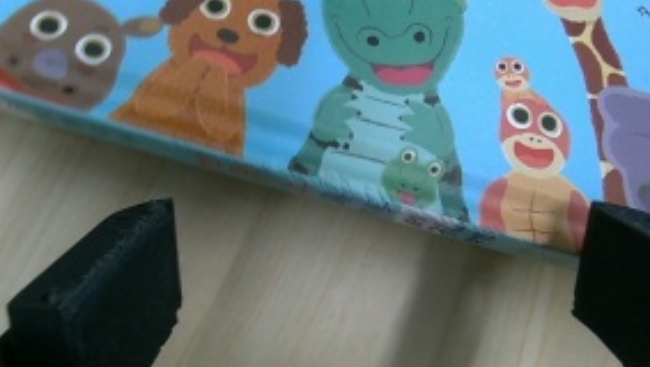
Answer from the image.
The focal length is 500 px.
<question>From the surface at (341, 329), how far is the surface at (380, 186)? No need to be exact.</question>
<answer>The estimated distance from the surface at (380, 186) to the surface at (341, 329) is 43 mm.</answer>
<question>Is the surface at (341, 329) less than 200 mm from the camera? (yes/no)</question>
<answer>yes</answer>
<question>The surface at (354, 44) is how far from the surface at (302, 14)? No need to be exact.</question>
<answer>The 3D distance between the surface at (302, 14) and the surface at (354, 44) comes to 14 mm.</answer>
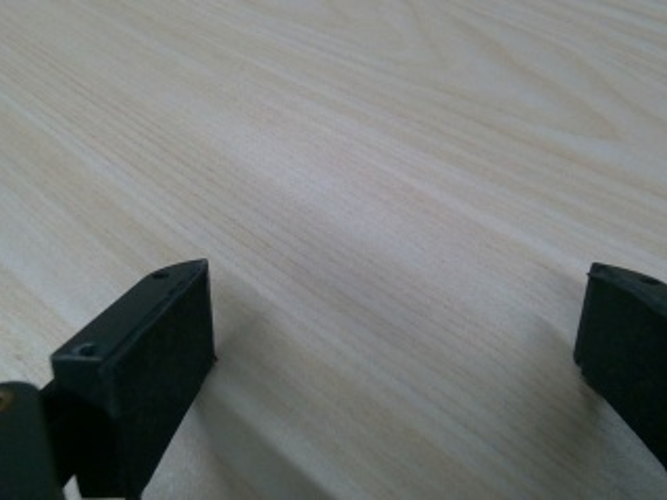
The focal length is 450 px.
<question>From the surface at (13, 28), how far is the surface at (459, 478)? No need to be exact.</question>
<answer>The estimated distance from the surface at (459, 478) to the surface at (13, 28) is 197 mm.</answer>
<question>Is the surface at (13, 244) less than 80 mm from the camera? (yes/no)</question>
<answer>no</answer>
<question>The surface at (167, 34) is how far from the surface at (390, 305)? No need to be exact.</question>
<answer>The 3D distance between the surface at (390, 305) and the surface at (167, 34) comes to 123 mm.</answer>
